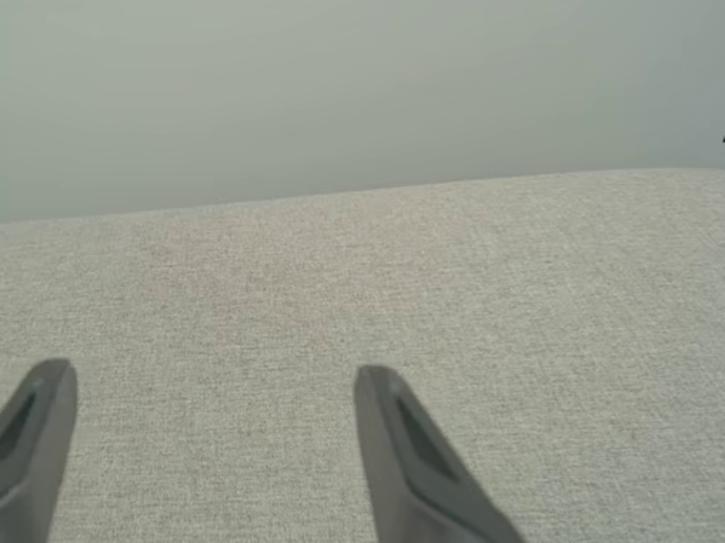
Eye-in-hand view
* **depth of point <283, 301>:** 0.345 meters
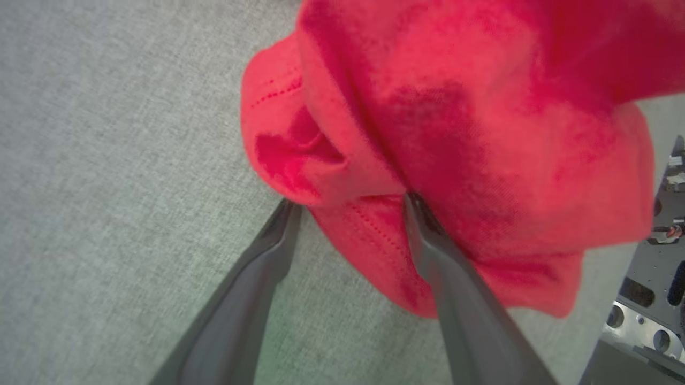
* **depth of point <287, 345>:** 0.092 meters
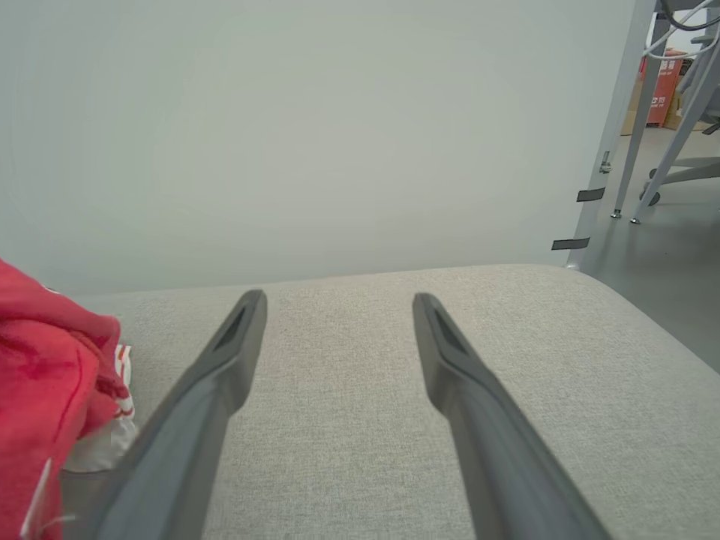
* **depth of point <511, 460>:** 0.065 meters
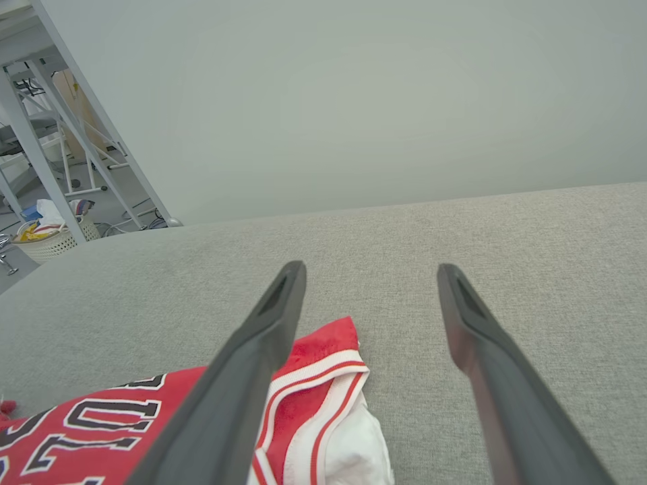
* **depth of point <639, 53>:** 0.403 meters
